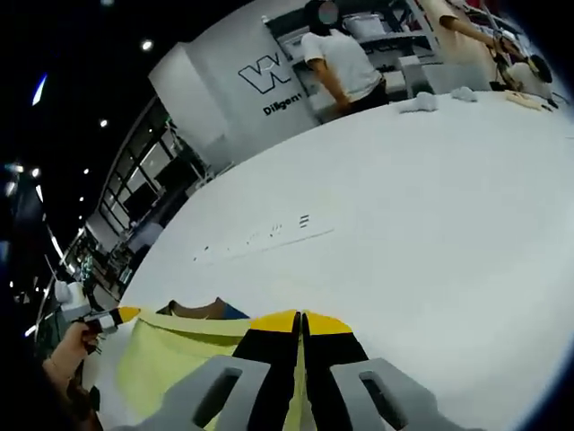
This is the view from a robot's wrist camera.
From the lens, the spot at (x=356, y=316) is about 128 millimetres away.
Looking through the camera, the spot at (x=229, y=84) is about 1789 millimetres away.
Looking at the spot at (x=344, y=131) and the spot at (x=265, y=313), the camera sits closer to the spot at (x=265, y=313).
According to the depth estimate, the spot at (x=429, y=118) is 336 millimetres from the camera.
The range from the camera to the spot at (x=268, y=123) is 2140 millimetres.
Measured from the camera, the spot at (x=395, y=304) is 119 millimetres away.
